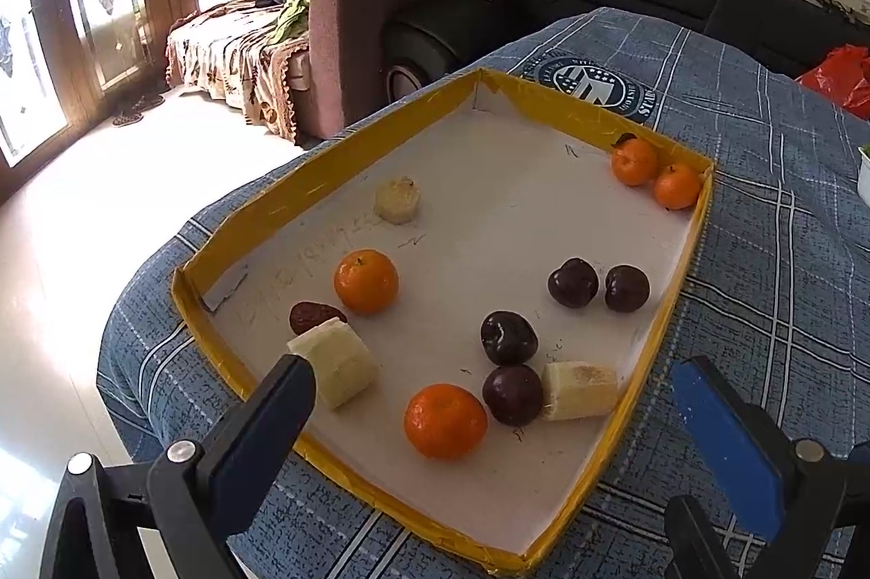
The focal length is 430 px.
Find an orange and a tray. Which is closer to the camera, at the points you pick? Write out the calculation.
Orange: pixel (365, 282), depth ≈ 21.6 cm
Tray: pixel (606, 229), depth ≈ 30.0 cm
Compare the depths: 21.6 < 30.0
Closer to the camera: orange
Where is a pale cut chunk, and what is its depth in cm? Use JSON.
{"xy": [578, 391], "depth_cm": 18.0}
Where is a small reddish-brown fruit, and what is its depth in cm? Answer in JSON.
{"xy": [311, 316], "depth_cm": 20.4}
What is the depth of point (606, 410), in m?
0.185
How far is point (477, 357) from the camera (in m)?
0.219
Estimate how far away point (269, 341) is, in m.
0.208
